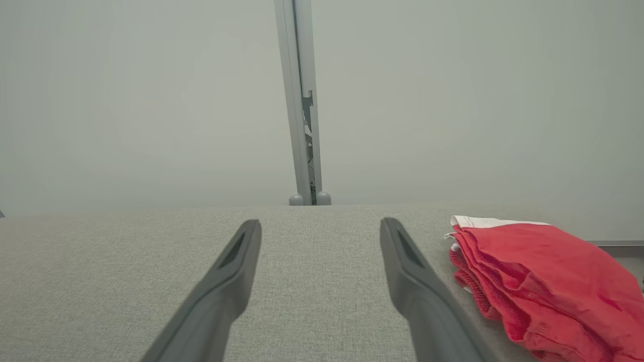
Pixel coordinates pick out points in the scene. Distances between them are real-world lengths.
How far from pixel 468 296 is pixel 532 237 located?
0.316ft

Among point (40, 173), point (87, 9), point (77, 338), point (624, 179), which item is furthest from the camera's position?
point (40, 173)

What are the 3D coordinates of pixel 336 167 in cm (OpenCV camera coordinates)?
(3.3, -3.3, 76.8)

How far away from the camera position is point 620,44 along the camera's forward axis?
1.982 feet

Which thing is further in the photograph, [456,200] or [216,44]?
[456,200]

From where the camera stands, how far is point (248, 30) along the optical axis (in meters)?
0.64

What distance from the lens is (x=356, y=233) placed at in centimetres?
39.9

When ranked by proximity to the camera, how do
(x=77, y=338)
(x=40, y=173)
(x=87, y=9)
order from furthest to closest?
(x=40, y=173) > (x=87, y=9) > (x=77, y=338)

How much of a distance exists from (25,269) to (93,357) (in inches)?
8.75

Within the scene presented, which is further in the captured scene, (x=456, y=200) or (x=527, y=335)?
(x=456, y=200)

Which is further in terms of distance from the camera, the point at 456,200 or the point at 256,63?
the point at 456,200

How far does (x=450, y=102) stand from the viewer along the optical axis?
0.68m

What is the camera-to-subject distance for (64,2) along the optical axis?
62.6cm

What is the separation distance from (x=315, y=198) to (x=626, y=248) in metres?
0.88

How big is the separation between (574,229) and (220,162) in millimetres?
960

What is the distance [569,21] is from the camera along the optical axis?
598 millimetres

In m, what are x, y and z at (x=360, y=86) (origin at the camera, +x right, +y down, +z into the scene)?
(0.083, -0.210, 0.678)

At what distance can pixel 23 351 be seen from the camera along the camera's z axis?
246mm

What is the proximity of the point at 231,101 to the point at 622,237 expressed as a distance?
1098 mm

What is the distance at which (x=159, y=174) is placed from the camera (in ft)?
2.60

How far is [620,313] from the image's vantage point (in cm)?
23.6

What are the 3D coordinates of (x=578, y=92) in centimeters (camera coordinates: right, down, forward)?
(55.2, -19.1, 65.0)

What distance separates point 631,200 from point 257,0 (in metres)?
1.02
